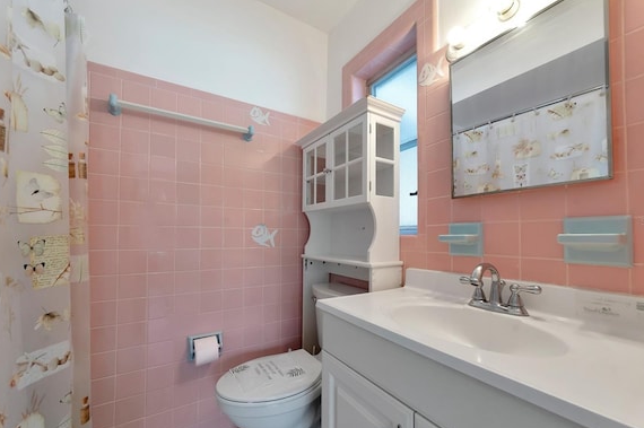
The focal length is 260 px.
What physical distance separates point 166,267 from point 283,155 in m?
0.90

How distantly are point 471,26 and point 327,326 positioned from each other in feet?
4.07

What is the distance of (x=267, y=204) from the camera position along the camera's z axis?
157 centimetres

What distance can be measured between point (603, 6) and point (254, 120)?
1.42m

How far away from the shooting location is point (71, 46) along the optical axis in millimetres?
1013

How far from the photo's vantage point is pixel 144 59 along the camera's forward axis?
1293mm

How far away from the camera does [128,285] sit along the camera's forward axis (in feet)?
3.94

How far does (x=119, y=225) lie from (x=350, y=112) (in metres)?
1.20

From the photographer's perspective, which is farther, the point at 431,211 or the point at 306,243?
the point at 306,243

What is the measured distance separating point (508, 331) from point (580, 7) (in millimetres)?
936

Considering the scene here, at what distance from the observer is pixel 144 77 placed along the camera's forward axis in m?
1.29

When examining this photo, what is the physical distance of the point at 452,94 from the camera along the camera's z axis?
1060mm

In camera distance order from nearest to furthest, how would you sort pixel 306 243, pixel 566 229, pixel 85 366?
pixel 566 229
pixel 85 366
pixel 306 243

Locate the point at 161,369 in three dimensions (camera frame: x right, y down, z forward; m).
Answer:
(-0.79, 0.76, 1.25)

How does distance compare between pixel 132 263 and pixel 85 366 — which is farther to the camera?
pixel 132 263

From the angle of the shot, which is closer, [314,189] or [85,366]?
[85,366]

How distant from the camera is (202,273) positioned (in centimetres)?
137

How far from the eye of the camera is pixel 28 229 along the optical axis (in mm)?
758

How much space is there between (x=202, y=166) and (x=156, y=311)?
76 centimetres

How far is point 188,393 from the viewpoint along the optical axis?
1300mm

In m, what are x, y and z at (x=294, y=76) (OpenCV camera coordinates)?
(-0.18, -0.90, 1.73)

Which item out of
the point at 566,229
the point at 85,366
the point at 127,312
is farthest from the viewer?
the point at 127,312

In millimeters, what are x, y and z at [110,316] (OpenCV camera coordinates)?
(-954, 465, 1158)
